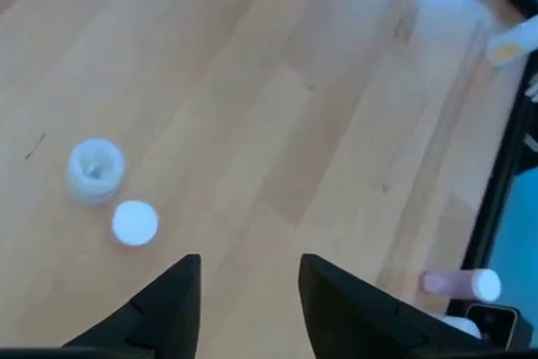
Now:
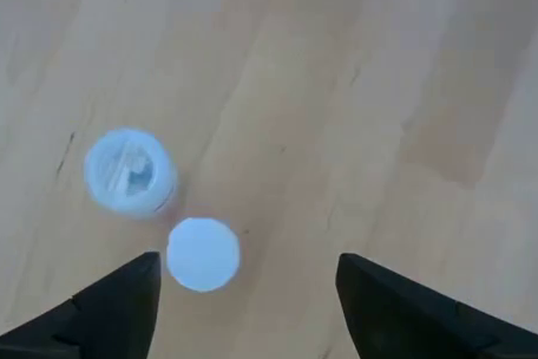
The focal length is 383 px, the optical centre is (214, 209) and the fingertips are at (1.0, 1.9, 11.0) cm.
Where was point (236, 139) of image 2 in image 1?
[159, 162]
